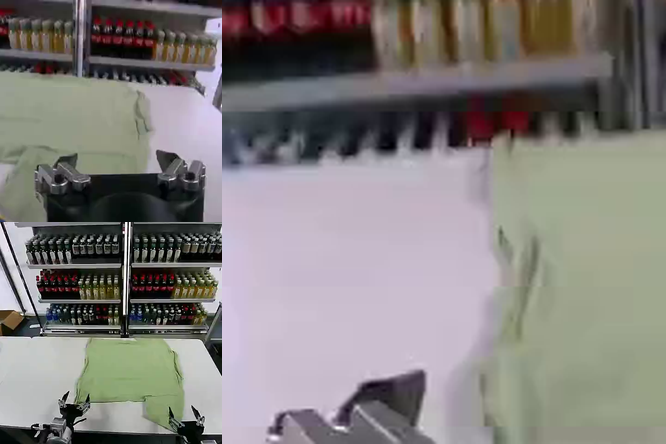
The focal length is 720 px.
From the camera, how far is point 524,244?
416 millimetres

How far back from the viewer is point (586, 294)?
364mm

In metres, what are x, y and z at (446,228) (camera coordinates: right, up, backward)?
(0.003, -0.004, -0.455)

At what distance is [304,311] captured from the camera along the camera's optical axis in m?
0.390

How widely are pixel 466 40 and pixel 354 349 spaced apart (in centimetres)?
93.1

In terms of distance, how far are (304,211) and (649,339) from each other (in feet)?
0.898

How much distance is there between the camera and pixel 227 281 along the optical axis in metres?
0.433

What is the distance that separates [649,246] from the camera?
0.399 metres

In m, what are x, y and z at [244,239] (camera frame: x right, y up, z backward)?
(-0.125, -0.011, -0.479)

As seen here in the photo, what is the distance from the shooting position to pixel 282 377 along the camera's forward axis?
339 mm

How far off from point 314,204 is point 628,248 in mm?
226

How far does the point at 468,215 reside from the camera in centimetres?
46.6

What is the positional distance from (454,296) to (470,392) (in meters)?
0.081

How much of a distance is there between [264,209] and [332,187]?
0.167 feet

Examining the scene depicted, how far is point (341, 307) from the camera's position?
0.387 m

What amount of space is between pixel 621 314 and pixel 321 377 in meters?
0.142

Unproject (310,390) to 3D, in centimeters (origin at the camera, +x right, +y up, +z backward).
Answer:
(-5.7, -7.4, -32.7)

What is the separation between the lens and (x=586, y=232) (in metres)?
0.423
